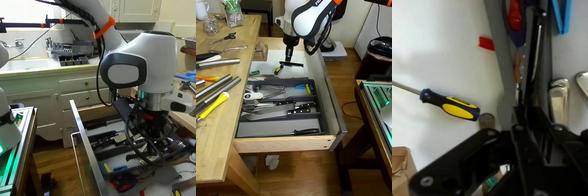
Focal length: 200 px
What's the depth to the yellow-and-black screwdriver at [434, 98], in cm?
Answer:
30.5 cm.
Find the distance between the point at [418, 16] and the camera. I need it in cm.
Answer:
26.8 cm.
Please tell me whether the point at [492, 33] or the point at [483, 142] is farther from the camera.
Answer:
The point at [492, 33].
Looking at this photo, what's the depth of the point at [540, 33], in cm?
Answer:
13.1 cm.
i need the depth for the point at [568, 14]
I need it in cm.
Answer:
24.3 cm.
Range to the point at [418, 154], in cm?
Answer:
37.8 cm.
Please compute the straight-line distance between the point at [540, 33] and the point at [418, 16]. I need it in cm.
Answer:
19.9 cm.
